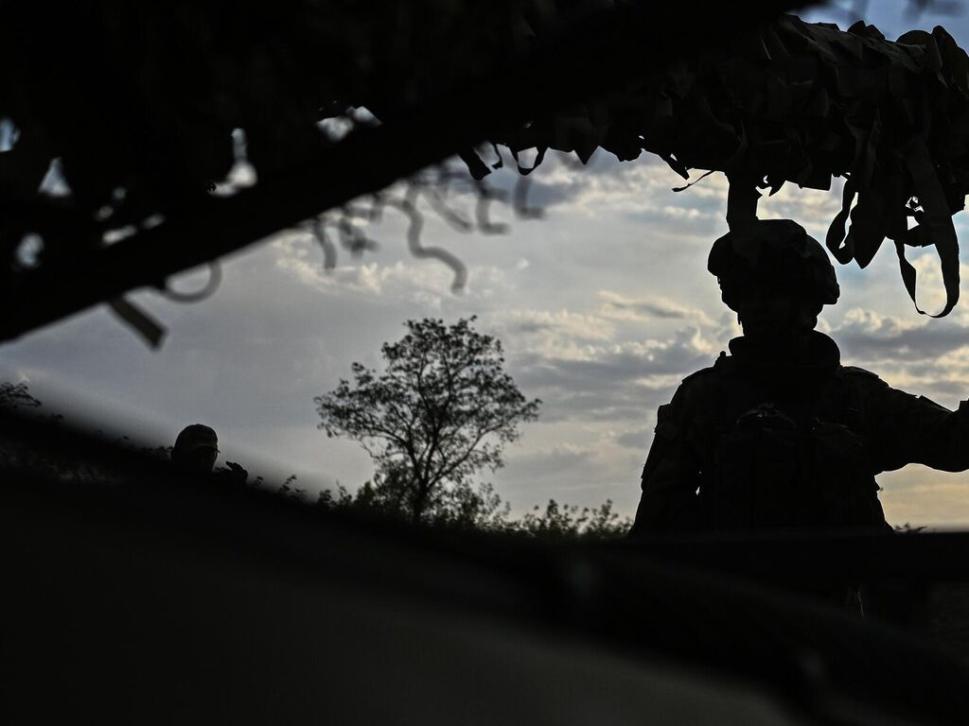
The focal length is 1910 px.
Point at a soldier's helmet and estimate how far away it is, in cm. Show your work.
Location: (772, 264)
Endpoints: (709, 252), (835, 272)
Size in the image = sqrt((835 - 709)**2 + (272 - 252)**2) = 128 px
Physical size ~ 26.2 cm
Depth = focal length * physical size / size in the image = 1910 * 26.2 / 128 = 391.0 cm
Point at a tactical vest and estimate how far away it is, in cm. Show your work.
Location: (782, 454)
Endpoints: (691, 427), (878, 485)
Size in the image = sqrt((878 - 691)**2 + (485 - 427)**2) = 196 px
Physical size ~ 39.4 cm
Depth = focal length * physical size / size in the image = 1910 * 39.4 / 196 = 383.9 cm
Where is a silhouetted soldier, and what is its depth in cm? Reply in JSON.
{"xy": [803, 408], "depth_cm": 397.6}
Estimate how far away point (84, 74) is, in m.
1.715
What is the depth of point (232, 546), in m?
1.506
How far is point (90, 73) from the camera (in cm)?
171.3
